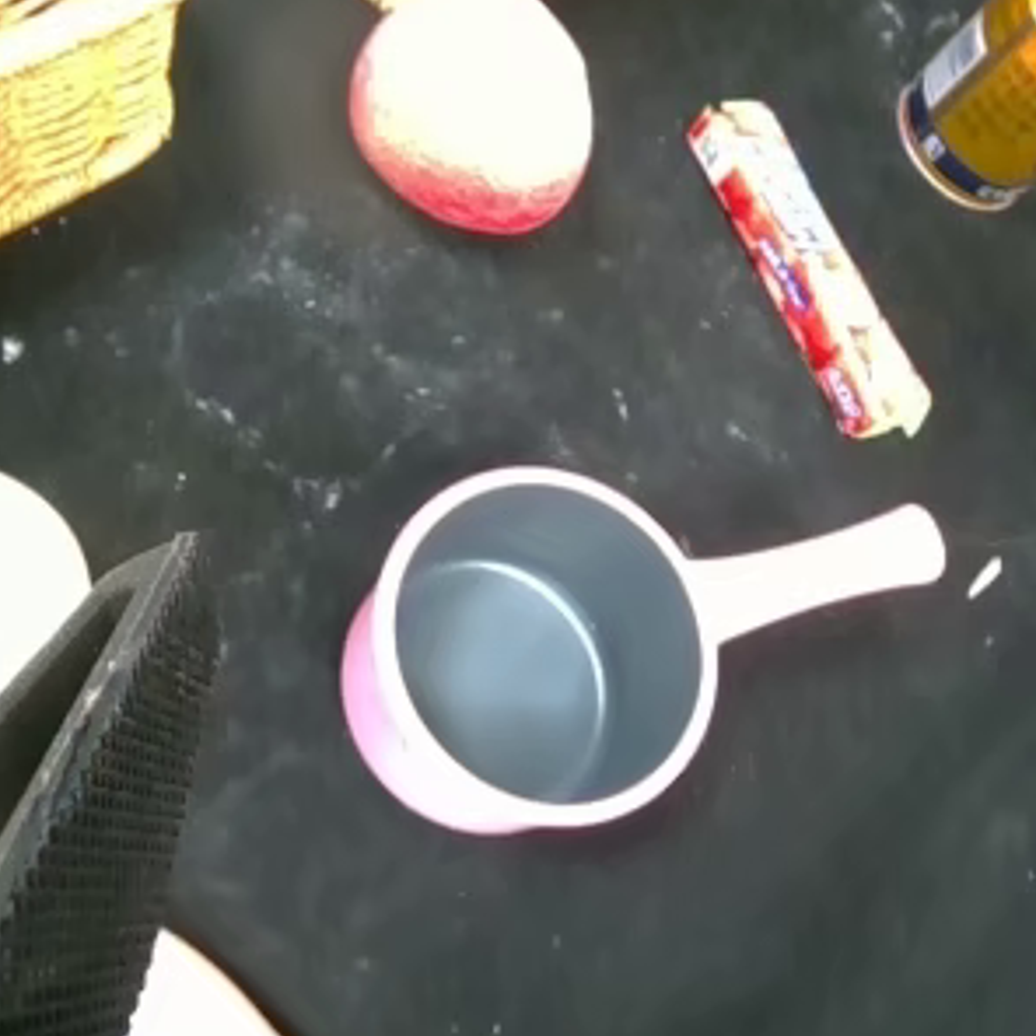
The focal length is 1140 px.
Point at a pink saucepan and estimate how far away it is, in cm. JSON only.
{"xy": [544, 621], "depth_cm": 33.0}
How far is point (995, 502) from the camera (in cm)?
41.4
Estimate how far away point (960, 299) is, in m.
0.440
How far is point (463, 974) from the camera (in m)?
0.292
